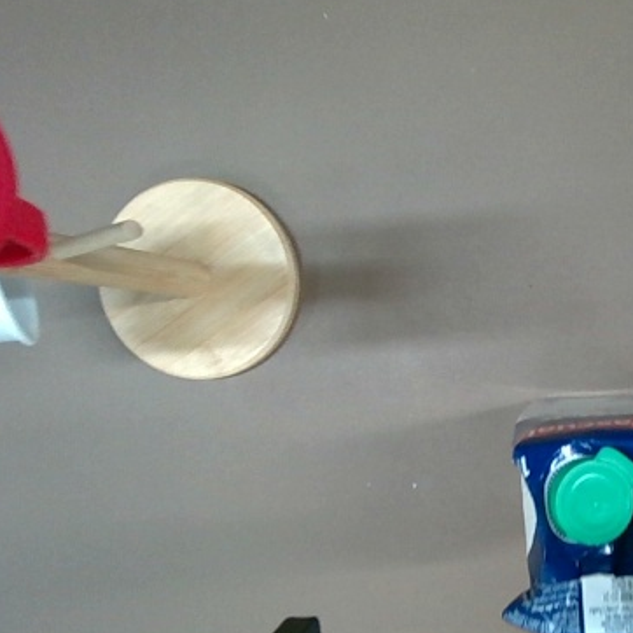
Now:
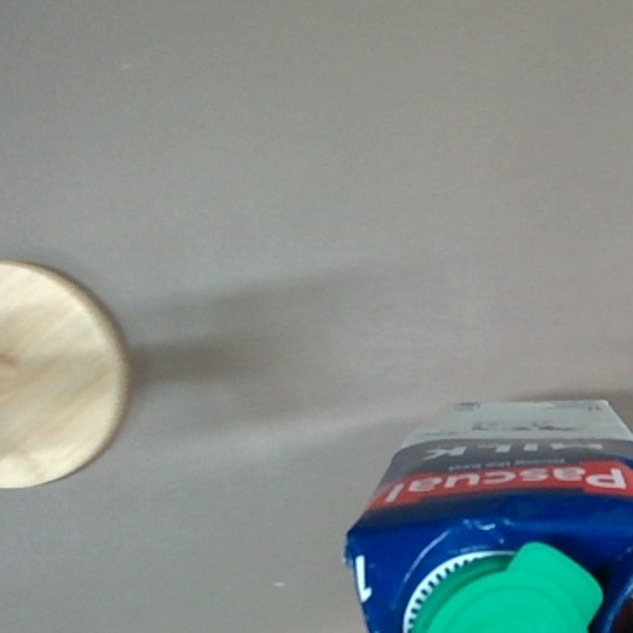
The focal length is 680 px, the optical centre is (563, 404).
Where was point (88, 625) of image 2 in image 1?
[244, 504]
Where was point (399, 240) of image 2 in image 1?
[547, 189]
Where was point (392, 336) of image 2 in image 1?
[532, 274]
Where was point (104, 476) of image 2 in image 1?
[270, 376]
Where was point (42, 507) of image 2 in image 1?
[216, 398]
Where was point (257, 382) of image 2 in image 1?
[411, 304]
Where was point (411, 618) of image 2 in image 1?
moved
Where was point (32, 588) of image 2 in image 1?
[201, 467]
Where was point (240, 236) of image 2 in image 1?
[408, 175]
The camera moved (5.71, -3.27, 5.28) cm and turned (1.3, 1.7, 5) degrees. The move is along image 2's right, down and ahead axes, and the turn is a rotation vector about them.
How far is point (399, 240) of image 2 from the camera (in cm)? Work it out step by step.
Match in image 1: (547, 189)
Lens distortion: small
With the camera's turn undone = (547, 189) rotated by (-1.3, -1.7, -5) degrees = (509, 209)
Disparity in x = 509 - 399 = 110 px
Pixels from centre = 509 - 563 = -54 px
Depth = (focal length * move right - pixels from centre * move ahead) / disparity = (680 * 5.71 - (-54) * 5.28) / 110 = (3882.8 - (-285.12)) / 110 = 4167.92 / 110 = 37.9 cm
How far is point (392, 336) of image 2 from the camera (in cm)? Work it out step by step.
Match in image 1: (532, 274)
Lens distortion: small
With the camera's turn undone = (532, 274) rotated by (-1.3, -1.7, -5) degrees = (501, 294)
Disparity in x = 501 - 392 = 109 px
Pixels from centre = 501 - 563 = -62 px
Depth = (focal length * move right - pixels from centre * move ahead) / disparity = (680 * 5.71 - (-62) * 5.28) / 109 = (3882.8 - (-327.36)) / 109 = 4210.16 / 109 = 38.6 cm
